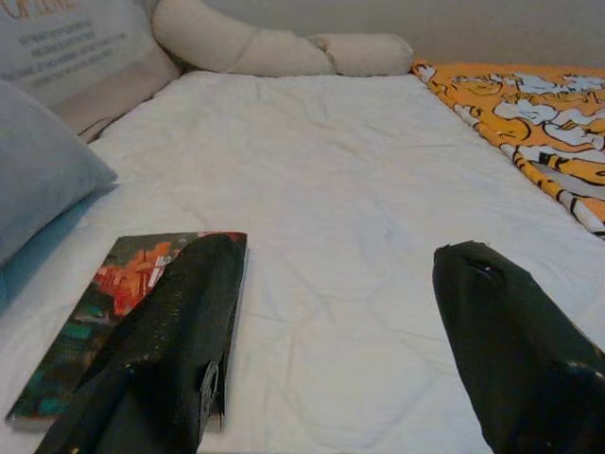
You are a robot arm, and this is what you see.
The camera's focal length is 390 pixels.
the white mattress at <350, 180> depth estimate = 56.2 centimeters
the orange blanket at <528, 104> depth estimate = 85.1 centimeters
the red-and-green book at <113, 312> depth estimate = 32.8 centimeters
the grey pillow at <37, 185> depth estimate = 38.3 centimeters
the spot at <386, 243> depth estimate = 43.5 centimeters
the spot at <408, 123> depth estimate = 76.5 centimeters
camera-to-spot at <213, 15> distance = 101.4 centimeters
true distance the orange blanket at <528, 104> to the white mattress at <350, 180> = 56.0 centimeters
